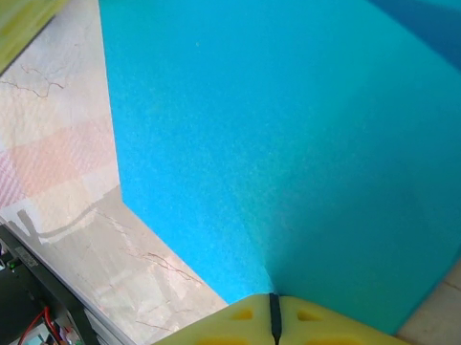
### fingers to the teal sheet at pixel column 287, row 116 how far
5.3 cm

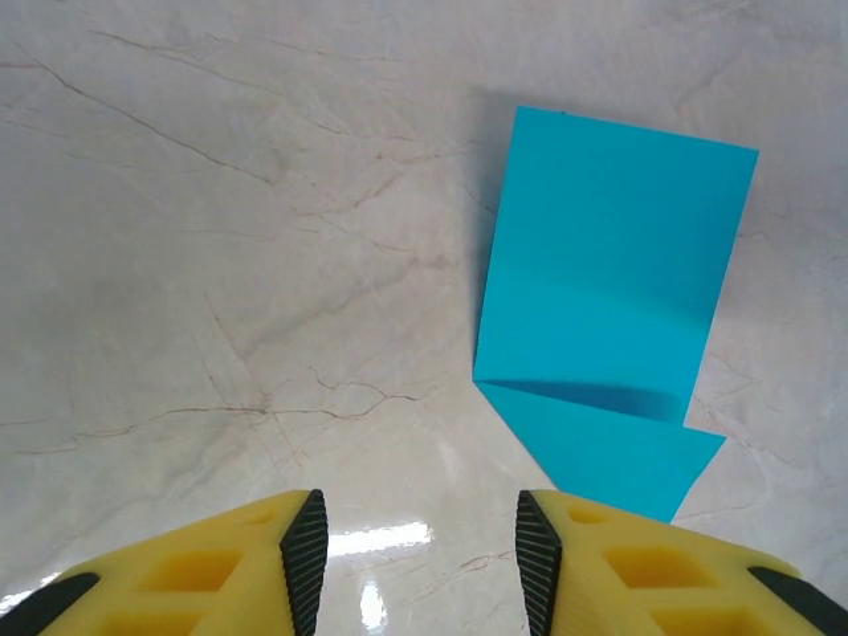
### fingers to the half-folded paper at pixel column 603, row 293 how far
12.8 cm

